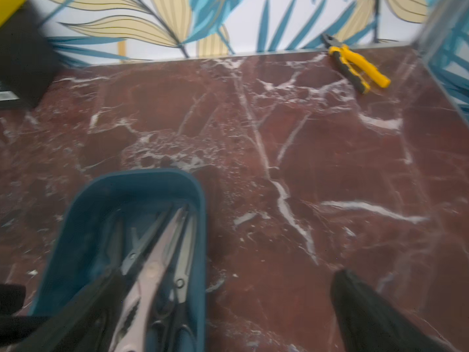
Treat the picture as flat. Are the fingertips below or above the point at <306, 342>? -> The fingertips appear above the point at <306, 342> in the picture.
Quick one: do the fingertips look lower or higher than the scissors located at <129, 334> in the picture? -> In the picture, the fingertips appear higher than the scissors located at <129, 334>.
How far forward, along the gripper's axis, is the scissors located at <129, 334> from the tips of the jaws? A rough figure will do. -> It's 6 cm.
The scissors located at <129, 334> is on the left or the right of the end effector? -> Left, no doubt.
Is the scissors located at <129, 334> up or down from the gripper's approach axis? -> Move the gripper down.
